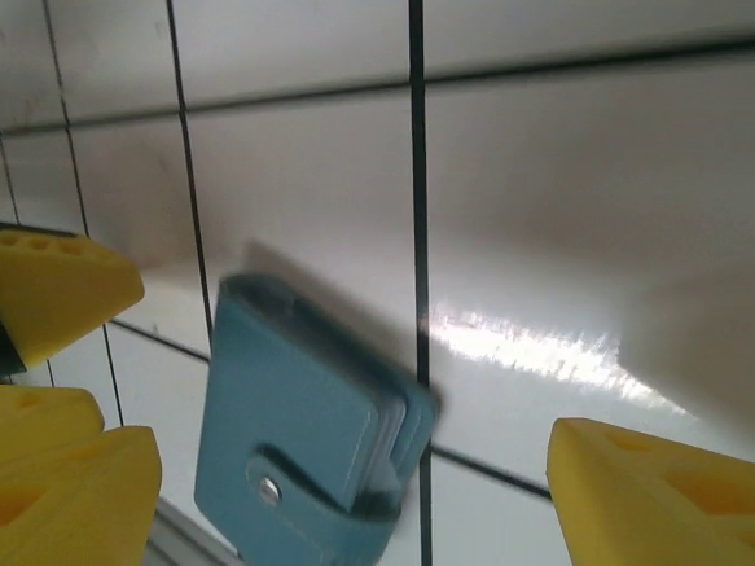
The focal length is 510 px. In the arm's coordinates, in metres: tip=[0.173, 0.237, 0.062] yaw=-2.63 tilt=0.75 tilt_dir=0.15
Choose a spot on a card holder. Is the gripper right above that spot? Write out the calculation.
Card holder: at (316, 437)
Where the gripper would land: (479, 361)
Offset right in the picture ≈ -0.039 m
Offset up in the picture ≈ -0.026 m
Picture right, in the arm's axes = (cos(yaw), sin(yaw)) = (cos(-2.63), sin(-2.63)) = (-0.872, -0.490)
Picture up, in the arm's axes = (-sin(yaw), cos(yaw)) = (0.490, -0.872)
Move = offset right × picture right + offset up × picture up = -0.039 × (-0.872, -0.490) + (-0.026) × (0.490, -0.872) = (0.021, 0.042) m
New position = tip + move = (0.173, 0.237) + (0.021, 0.042) = (0.194, 0.279) m
Length of the move = √(0.021² + 0.042²) = 0.047 m
Lined up (within 0.02 m)? 0.047 ≥ 0.02, so no
